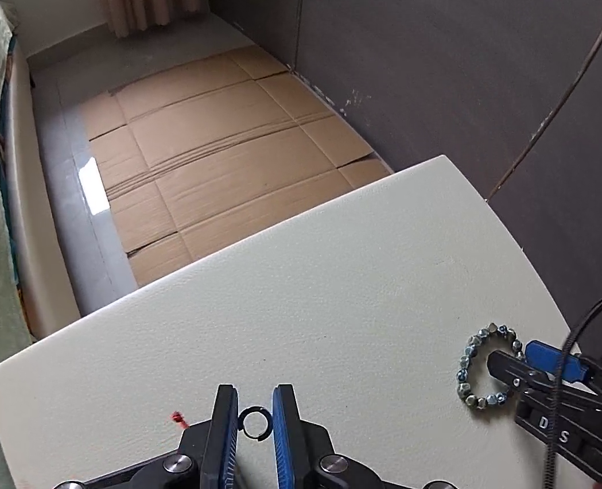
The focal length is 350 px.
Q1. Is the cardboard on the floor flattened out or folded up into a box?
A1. Flattened out

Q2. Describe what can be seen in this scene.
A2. A pale, textured surface fills the lower part of the view, with black and blue gripper parts reaching over it and a few small items on it. Beyond its edge, a flattened piece of cardboard lies on a grey floor. A dark panelled surface runs along the right side, and part of a curtain shows at the top.

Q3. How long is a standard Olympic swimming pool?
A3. A standard Olympic swimming pool is 50 metres long.

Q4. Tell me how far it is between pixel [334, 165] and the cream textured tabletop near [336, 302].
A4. Estimated: 28.1 inches.

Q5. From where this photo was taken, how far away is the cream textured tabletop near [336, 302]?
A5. The cream textured tabletop near [336, 302] sits about 9.2 inches away.

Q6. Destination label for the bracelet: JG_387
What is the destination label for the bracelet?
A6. The destination label for the bracelet is JG_387.

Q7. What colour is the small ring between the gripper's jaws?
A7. The small ring between the jaws is black.

